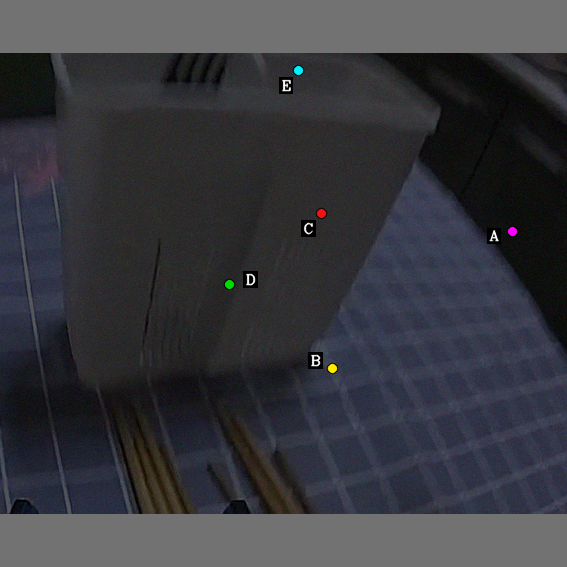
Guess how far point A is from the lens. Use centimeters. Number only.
84.8
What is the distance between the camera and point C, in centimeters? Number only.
22.0
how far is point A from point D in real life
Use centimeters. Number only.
74.7
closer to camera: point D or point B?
point D
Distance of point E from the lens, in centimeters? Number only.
23.2
